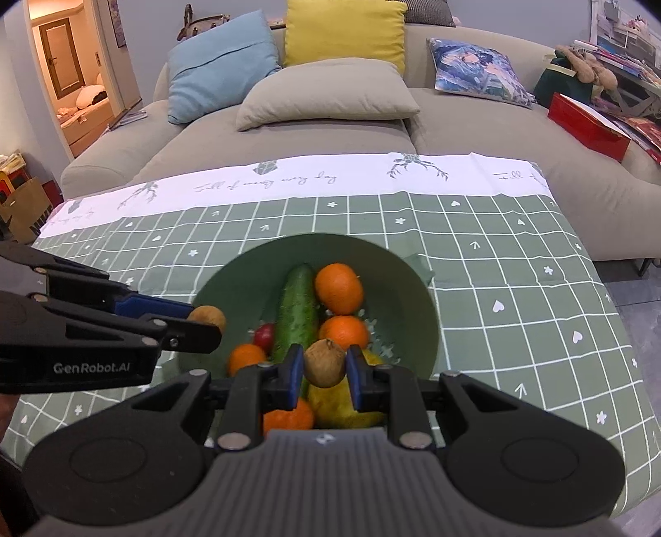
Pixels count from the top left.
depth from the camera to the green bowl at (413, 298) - 24 cm
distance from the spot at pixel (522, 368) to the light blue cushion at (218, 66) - 117 cm
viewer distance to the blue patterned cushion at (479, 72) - 73 cm
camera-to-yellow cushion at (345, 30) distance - 80 cm
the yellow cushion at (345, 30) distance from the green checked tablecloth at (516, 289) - 100 cm
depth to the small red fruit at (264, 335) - 27 cm
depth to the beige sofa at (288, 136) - 63 cm
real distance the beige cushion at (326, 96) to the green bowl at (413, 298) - 59 cm
